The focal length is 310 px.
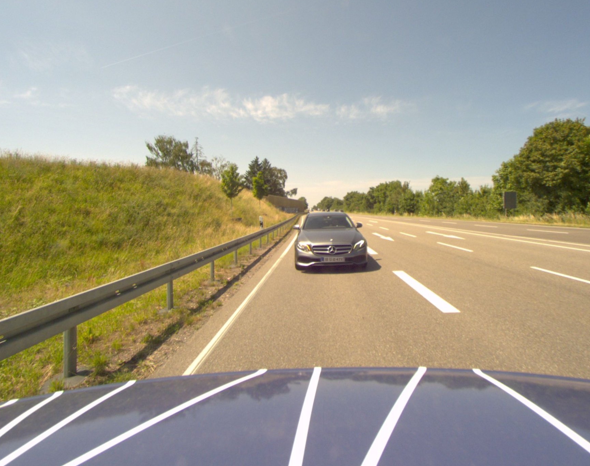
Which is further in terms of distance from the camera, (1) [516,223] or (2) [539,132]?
(2) [539,132]

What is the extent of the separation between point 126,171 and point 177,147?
45.4 metres

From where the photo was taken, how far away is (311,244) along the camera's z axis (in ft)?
26.5

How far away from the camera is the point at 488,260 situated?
29.9 feet

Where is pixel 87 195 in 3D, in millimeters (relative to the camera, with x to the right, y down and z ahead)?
(-12622, -2406, 20045)

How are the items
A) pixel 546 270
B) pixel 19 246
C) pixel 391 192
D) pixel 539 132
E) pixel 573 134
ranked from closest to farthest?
pixel 546 270
pixel 19 246
pixel 573 134
pixel 539 132
pixel 391 192

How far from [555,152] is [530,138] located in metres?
4.04

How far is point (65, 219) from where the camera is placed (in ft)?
58.4

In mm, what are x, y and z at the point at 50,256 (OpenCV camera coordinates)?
(-11287, 1062, 15521)

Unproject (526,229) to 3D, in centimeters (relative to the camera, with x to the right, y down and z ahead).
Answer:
(1522, -21, 1918)

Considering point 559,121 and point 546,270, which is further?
point 559,121

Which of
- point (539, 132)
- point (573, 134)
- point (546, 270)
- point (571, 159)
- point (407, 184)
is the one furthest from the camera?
point (407, 184)

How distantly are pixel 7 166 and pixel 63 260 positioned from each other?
9.45m

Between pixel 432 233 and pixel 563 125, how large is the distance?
1756 cm

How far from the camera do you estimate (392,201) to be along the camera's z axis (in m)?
72.9

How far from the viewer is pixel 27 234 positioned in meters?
16.2

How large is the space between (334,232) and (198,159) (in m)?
70.3

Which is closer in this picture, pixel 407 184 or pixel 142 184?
pixel 142 184

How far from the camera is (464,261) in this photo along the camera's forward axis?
9.21 meters

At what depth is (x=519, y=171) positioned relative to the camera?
30163 mm

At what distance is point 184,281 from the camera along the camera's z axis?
5.56m

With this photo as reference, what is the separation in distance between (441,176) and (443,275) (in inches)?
1889

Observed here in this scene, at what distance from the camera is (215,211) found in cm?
2793
